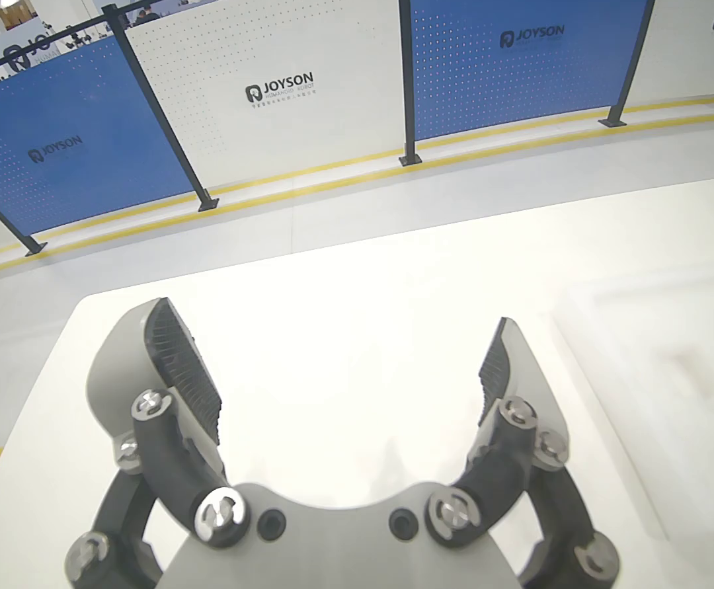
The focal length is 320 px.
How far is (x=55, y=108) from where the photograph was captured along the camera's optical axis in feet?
4.854

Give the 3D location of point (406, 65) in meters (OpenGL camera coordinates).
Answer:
(0.273, 1.261, -1.727)

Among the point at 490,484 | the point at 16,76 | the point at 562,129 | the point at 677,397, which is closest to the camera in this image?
the point at 490,484

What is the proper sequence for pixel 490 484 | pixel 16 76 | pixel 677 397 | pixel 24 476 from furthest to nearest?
pixel 16 76 → pixel 24 476 → pixel 677 397 → pixel 490 484

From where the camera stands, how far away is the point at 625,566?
19.4 cm

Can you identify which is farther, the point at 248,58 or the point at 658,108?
the point at 658,108

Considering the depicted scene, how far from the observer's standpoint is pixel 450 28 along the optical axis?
5.377 feet

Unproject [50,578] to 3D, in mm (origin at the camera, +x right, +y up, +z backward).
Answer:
(-239, -224, -204)

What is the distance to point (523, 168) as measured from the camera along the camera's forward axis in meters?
1.816

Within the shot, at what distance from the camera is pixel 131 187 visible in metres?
1.871

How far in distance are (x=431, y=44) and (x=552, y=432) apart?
7.042 feet

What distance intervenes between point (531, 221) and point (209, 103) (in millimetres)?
1875

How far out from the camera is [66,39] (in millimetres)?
1313

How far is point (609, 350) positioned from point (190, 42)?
2017 millimetres

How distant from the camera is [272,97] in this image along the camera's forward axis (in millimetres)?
1697

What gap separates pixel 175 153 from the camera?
5.837 feet

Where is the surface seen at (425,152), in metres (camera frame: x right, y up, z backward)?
(0.440, 0.914, -2.055)

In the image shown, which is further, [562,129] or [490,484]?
[562,129]

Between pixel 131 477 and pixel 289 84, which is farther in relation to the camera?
pixel 289 84

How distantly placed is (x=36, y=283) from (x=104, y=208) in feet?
2.037

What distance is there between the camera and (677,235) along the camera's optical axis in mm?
371

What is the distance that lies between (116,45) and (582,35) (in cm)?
246.8

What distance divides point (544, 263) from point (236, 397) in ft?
1.178
